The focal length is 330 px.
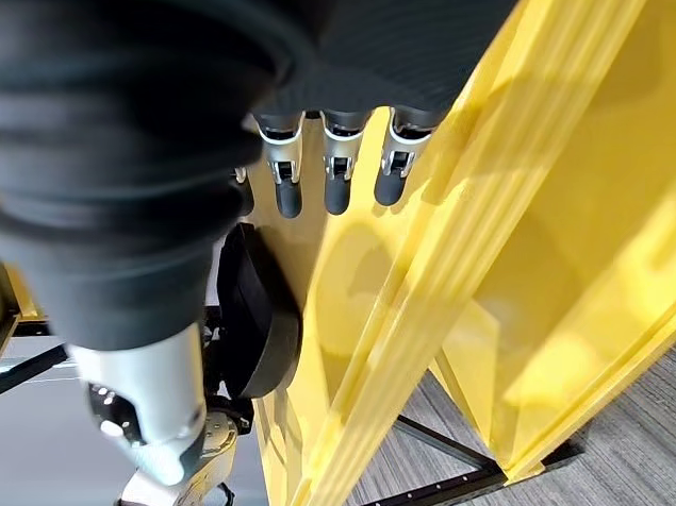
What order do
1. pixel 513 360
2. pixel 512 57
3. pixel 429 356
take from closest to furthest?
pixel 512 57 → pixel 429 356 → pixel 513 360

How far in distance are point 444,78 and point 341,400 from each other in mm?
205

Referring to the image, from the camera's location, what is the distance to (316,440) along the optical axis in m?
0.271

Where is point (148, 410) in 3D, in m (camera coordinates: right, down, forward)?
(-0.047, 0.039, 0.081)

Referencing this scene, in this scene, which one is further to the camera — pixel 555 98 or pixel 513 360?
pixel 513 360

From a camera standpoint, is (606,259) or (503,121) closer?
(503,121)

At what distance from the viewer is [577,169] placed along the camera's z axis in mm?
406

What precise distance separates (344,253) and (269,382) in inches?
7.79

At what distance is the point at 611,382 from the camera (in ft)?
1.292

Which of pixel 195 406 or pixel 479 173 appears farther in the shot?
pixel 479 173

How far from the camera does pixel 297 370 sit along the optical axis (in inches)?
13.45

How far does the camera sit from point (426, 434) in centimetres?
52.4

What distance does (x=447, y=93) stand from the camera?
8.6 centimetres

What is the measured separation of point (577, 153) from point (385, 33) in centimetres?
43.6

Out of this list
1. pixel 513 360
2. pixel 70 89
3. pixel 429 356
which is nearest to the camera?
pixel 70 89

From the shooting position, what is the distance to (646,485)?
466mm

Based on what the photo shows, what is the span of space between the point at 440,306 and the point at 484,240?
0.042m

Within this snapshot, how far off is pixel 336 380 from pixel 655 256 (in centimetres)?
35.2

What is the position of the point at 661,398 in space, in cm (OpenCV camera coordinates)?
(43.0, 19.4, 45.6)

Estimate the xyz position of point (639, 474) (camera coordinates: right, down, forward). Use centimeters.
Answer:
(42.5, 31.4, 47.4)

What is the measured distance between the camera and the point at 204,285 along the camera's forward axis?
71mm

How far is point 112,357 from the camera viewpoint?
2.70 inches

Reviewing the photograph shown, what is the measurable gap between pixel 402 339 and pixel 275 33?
6.52 inches
